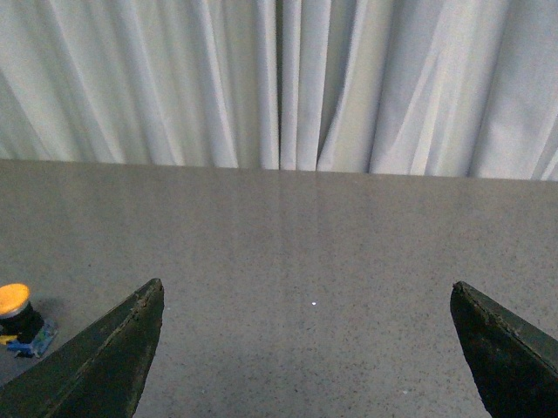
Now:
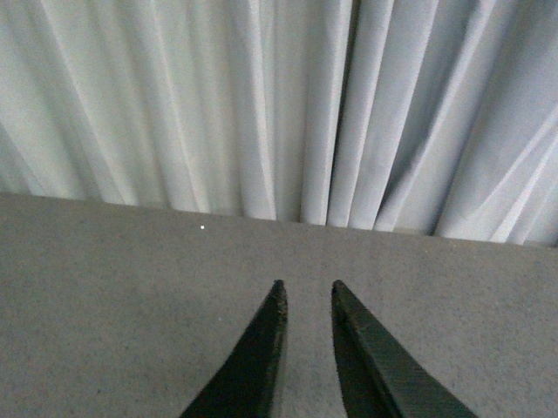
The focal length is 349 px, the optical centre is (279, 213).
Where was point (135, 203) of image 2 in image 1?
[123, 161]
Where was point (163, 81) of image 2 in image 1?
[140, 52]
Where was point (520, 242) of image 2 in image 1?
[435, 173]
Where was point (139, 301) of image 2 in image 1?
[122, 219]
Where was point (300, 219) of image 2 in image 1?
[259, 167]
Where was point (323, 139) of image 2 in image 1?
[266, 92]
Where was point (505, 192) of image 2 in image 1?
[410, 127]
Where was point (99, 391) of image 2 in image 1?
[88, 267]
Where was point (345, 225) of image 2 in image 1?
[294, 168]
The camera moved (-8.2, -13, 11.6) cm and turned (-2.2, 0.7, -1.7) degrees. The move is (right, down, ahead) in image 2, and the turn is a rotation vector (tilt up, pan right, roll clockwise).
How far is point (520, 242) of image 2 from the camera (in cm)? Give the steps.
In image 1: (435, 173)
Lens distortion: small
Without the rotation = (435, 173) rotated by (2.2, -0.7, 1.7) degrees = (432, 164)
Parallax in x = 432 − 520 = -88 px
Pixels from centre = 432 − 279 = 153 px
Depth = (focal length × move right − pixels from centre × move ahead) ÷ parallax = (349 × (-8.2) − 153 × 11.6) ÷ (-88) = (-2861.8 − 1774.8) ÷ (-88) = -4636.6 ÷ (-88) = 52.7 cm
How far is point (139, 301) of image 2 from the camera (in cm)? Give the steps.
In image 1: (122, 219)
Lens distortion: small
Without the rotation = (122, 219) rotated by (2.2, -0.7, 1.7) degrees = (117, 201)
Parallax in y = 201 − 301 = -100 px
Pixels from centre = 201 − 213 = -12 px
Depth = (focal length × move down − pixels from centre × move ahead) ÷ parallax = (349 × (-13) − (-12) × 11.6) ÷ (-100) = (-4537 − (-139.2)) ÷ (-100) = -4397.8 ÷ (-100) = 44.0 cm
